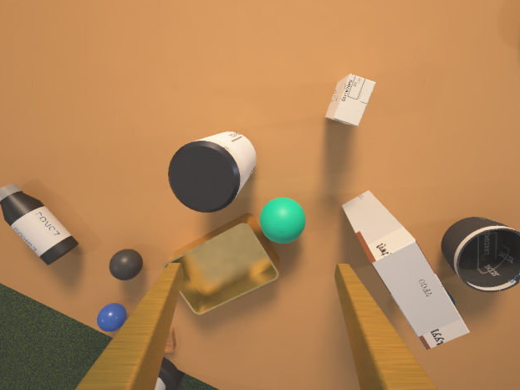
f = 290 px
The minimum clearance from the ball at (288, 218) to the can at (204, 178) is 3.8 cm.
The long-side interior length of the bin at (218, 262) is 12.9 cm.
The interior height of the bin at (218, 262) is 3.3 cm.
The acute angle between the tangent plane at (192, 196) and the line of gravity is 90 degrees.
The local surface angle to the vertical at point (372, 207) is 0 degrees.
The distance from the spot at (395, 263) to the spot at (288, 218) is 12.8 cm.
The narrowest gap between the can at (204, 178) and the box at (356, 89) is 9.4 cm.
